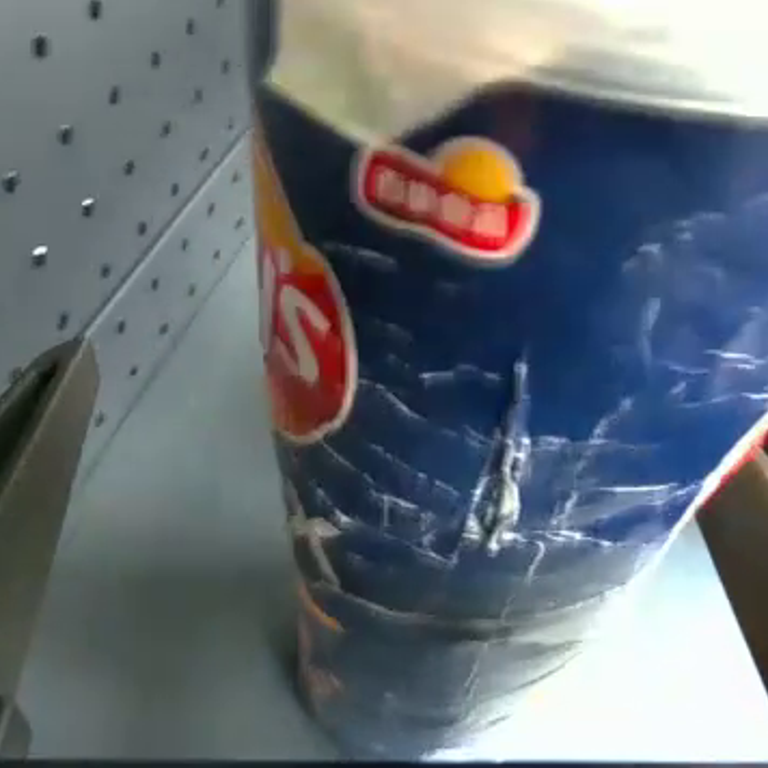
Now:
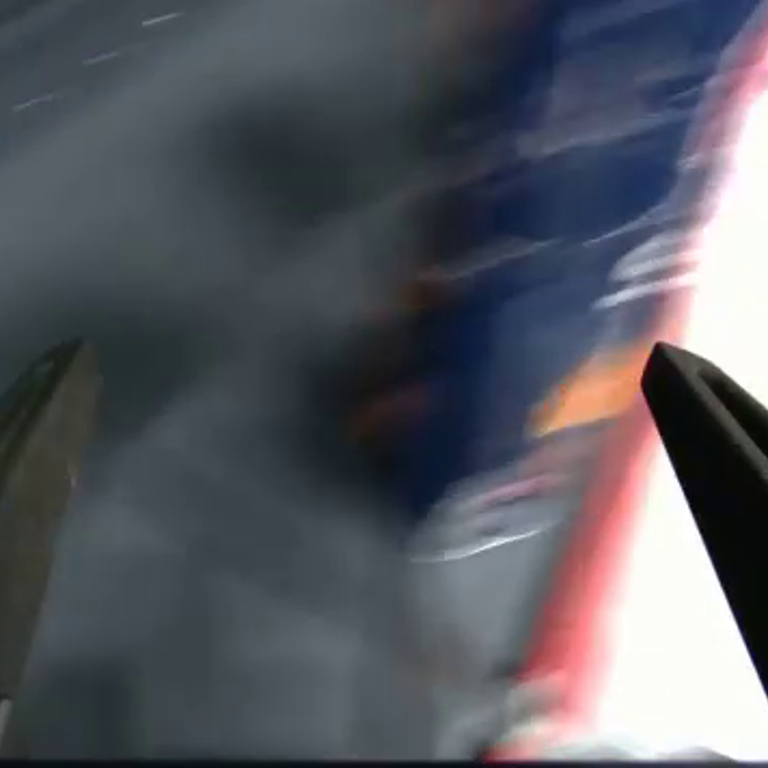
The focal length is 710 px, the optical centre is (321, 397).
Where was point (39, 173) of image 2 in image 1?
[135, 514]
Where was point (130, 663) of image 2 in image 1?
out of view
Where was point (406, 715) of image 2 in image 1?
out of view
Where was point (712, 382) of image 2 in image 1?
on the gripper
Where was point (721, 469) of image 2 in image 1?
on the gripper
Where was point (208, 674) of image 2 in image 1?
out of view
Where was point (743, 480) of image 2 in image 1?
on the gripper
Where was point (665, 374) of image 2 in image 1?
on the gripper
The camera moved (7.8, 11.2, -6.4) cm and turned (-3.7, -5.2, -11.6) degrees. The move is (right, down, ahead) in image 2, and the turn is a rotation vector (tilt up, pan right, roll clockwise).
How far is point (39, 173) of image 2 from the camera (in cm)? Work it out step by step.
Same point in image 1: (135, 514)
Lens distortion: small
Without the rotation = (135, 514) rotated by (3.7, 5.2, 11.6) degrees = (189, 434)
Shift in y = 434 - 173 = 261 px
Pixels from centre = 434 - 397 = 37 px
Depth = (focal length * move down - pixels from centre * move ahead) / shift = (710 * 11.2 - 37 * (-6.4)) / 261 = (7952 - (-236.8)) / 261 = 8188.8 / 261 = 31.4 cm
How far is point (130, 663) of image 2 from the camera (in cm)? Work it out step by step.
Same point in image 1: out of view, so can't triangulate
Depth by eye ≈ 19.8 cm
